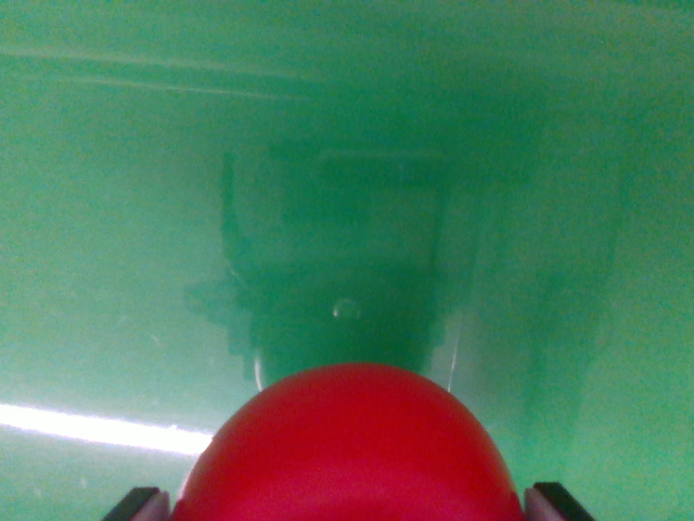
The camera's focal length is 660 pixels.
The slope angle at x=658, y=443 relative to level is 0°.
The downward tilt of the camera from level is 80°.
